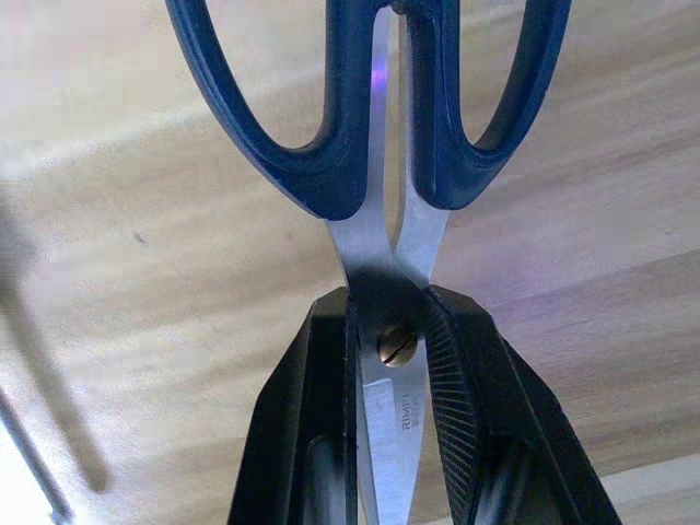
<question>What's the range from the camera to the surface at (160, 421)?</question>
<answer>5.5 in</answer>
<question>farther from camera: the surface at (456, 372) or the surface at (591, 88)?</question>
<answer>the surface at (591, 88)</answer>
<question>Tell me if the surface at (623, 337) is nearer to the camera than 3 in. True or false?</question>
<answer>false</answer>
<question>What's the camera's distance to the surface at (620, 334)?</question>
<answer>5.2 in</answer>
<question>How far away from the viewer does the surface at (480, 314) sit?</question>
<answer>3.2 in</answer>
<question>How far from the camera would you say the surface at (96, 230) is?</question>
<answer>5.5 in</answer>
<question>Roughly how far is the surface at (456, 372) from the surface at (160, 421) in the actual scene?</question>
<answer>4.4 in</answer>
